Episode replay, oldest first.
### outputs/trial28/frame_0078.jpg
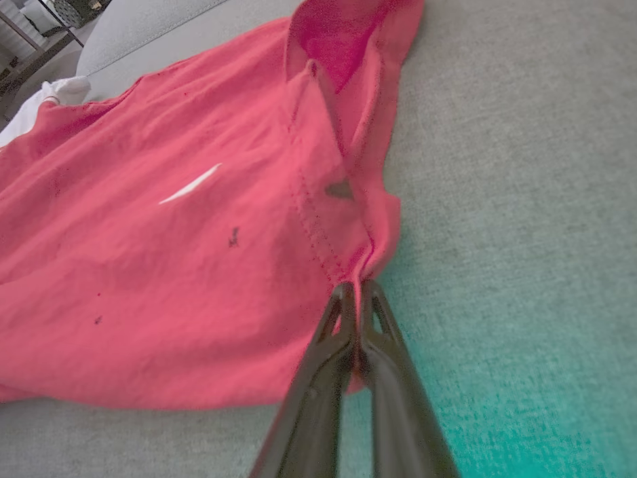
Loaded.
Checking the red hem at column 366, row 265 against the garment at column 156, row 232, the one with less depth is the red hem.
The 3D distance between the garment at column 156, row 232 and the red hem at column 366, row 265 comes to 0.088 m.
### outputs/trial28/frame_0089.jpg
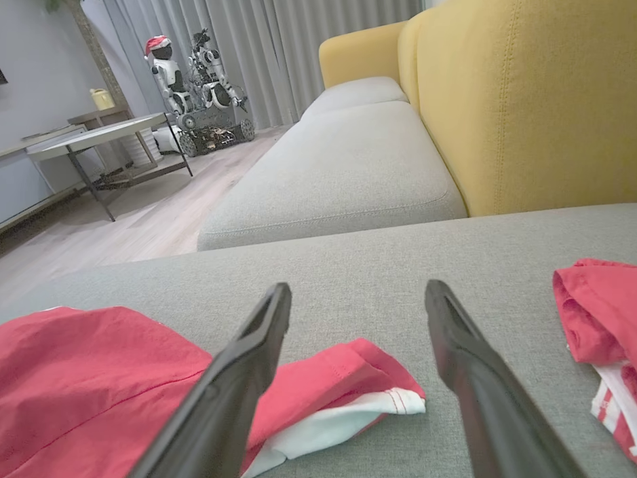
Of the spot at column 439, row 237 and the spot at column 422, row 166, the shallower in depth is the spot at column 439, row 237.
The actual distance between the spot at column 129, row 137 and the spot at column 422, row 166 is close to 3.266 m.
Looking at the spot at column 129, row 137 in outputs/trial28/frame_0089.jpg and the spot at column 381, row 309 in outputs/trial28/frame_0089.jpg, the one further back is the spot at column 129, row 137 in outputs/trial28/frame_0089.jpg.
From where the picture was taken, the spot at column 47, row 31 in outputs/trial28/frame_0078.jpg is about 2.968 m away.
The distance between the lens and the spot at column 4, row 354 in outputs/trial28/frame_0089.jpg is 0.259 m.
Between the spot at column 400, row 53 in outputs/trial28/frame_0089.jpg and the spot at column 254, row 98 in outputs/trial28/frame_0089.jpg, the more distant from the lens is the spot at column 254, row 98 in outputs/trial28/frame_0089.jpg.
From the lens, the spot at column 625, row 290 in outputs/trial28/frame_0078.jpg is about 0.084 m away.
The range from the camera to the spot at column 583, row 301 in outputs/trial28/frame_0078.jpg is 0.087 m.
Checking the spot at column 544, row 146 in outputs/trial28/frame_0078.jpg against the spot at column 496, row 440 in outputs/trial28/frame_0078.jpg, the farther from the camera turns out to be the spot at column 544, row 146 in outputs/trial28/frame_0078.jpg.
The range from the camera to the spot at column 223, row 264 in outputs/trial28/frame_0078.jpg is 0.126 m.
